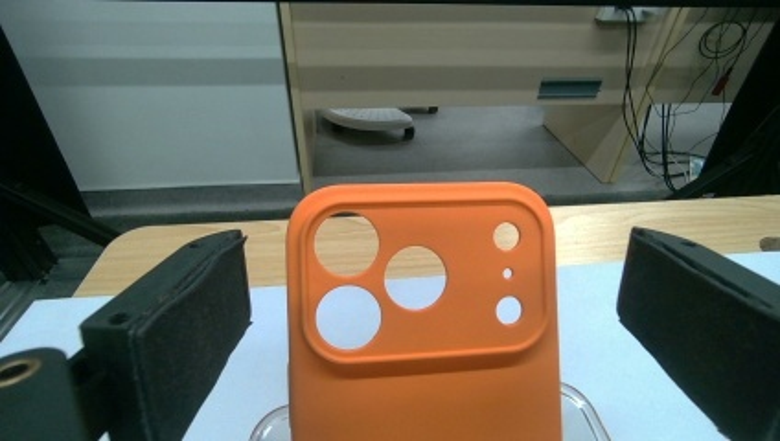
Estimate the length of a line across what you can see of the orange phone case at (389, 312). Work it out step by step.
Physical span ≈ 7.4 cm
Edges: (288, 314), (557, 310)
Span in pixels = sqrt((557 - 288)^2 + (314 - 310)^2) = 269 px
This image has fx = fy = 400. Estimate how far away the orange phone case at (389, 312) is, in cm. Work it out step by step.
Distance from the camera = focal length * physical span / span in pixels = 400 * 7.4 / 269 = 11.0 cm
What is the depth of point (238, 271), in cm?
8.8
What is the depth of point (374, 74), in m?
1.23
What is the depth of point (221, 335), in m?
0.08
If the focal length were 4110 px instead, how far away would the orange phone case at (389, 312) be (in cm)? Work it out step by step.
Distance from the camera = focal length * physical span / span in pixels = 4110 * 7.4 / 269 = 113.1 cm
